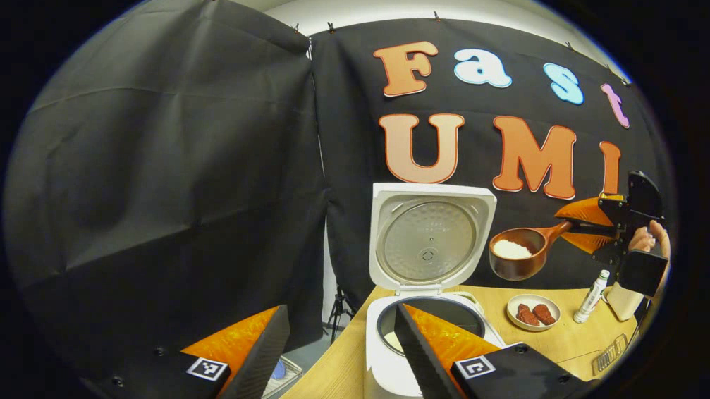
Question: Distance of pixel (280,238) from camera < 400 mm?
Answer: No

Question: I'm wondering how far pixel (411,92) is from the rice cooker seen at (390,381). Answer in millimeters.
Answer: 1014

Question: Estimate the depth separation of pixel (393,339) relative to the rice cooker seen at (390,381). Answer in millimeters.
Answer: 220

